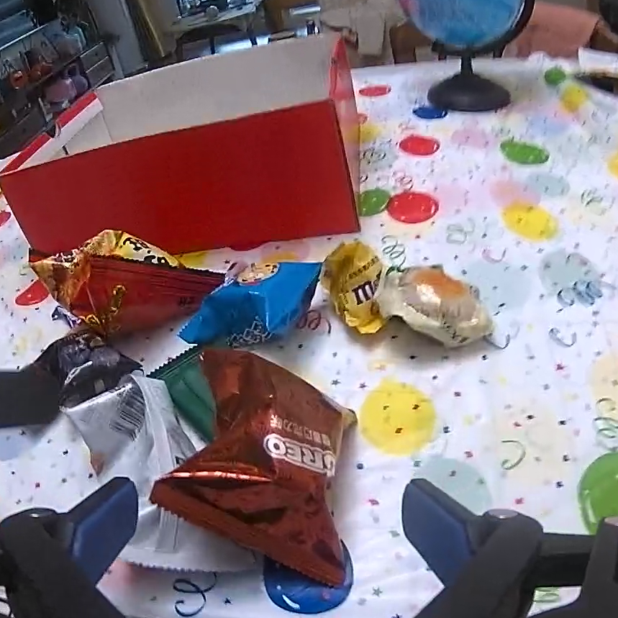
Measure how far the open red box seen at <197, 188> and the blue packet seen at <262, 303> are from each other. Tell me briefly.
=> About 0.128 metres, straight-line.
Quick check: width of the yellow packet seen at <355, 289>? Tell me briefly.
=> 0.030 metres or so.
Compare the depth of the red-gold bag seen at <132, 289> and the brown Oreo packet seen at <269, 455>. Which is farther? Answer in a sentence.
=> The red-gold bag is further.
